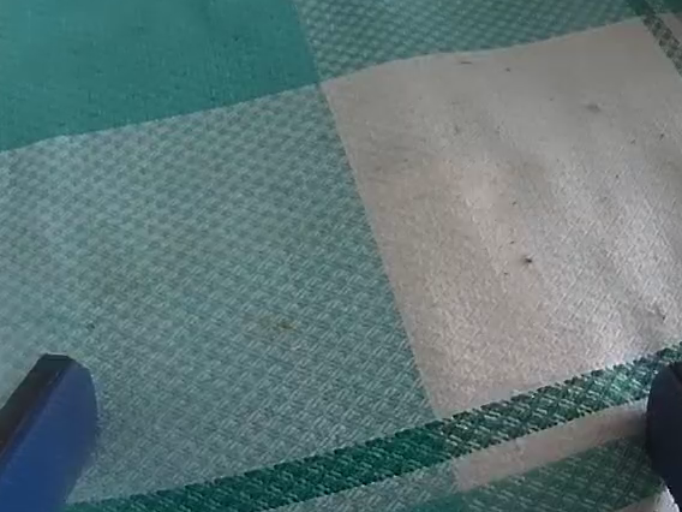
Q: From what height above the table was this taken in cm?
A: It's 11.2 cm up.
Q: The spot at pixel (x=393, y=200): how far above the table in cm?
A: Its height is 0.0 cm.
